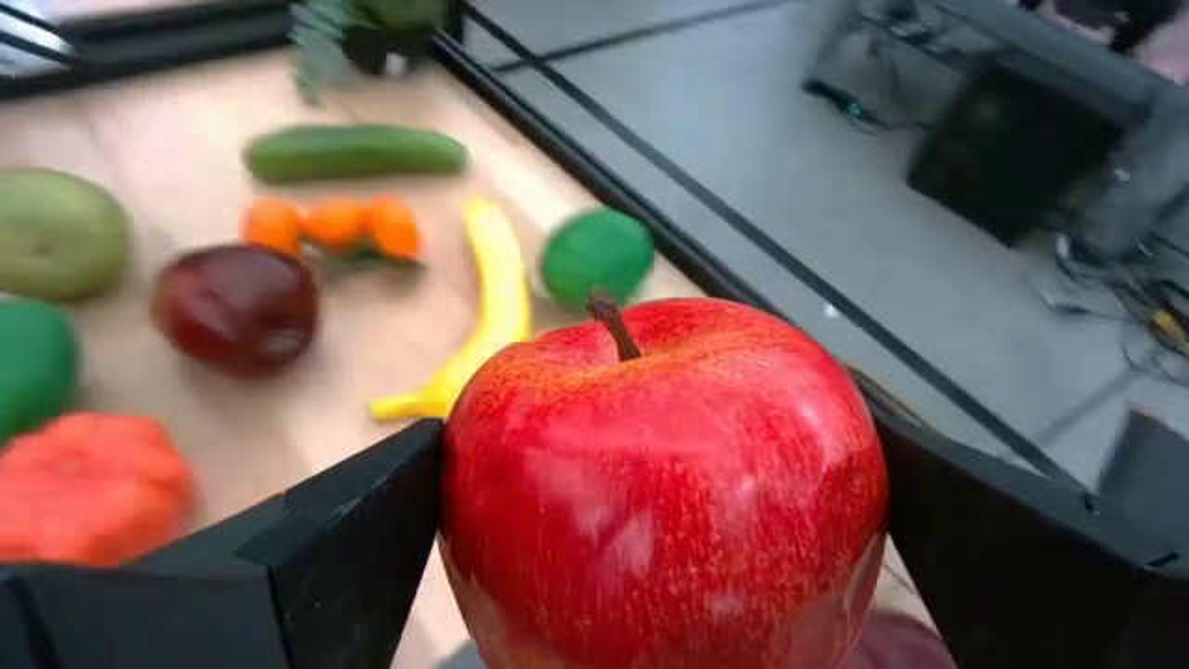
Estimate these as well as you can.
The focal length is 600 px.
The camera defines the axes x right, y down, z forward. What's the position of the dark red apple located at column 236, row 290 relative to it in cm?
(-19.0, -2.4, 31.4)
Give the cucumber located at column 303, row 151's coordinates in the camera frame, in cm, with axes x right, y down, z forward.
(-21.9, -13.8, 44.4)
